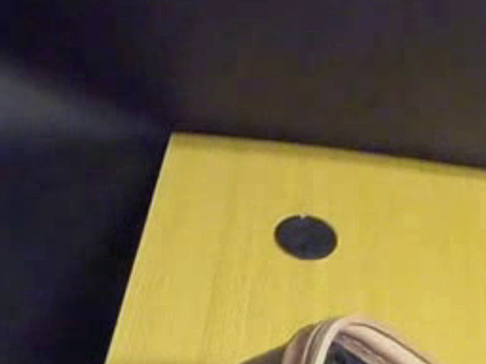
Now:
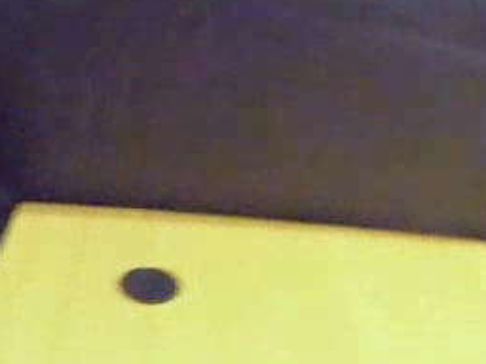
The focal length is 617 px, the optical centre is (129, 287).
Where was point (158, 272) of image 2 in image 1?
[314, 221]
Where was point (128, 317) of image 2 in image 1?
[285, 272]
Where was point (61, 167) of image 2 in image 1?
[214, 102]
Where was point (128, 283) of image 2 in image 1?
[284, 233]
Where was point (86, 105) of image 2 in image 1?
[249, 55]
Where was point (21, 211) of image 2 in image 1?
[174, 143]
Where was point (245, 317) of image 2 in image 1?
[399, 277]
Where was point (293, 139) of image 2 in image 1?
[459, 97]
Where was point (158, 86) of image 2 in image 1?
[326, 40]
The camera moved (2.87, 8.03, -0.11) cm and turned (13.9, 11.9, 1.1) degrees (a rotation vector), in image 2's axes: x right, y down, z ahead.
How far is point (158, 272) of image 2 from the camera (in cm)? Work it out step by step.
Match in image 1: (314, 221)
Lens distortion: too large to triangulate
Depth by eye: about 56.7 cm
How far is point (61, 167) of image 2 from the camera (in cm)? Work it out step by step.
Match in image 1: (214, 102)
Lens distortion: too large to triangulate
Depth by eye: about 57.0 cm
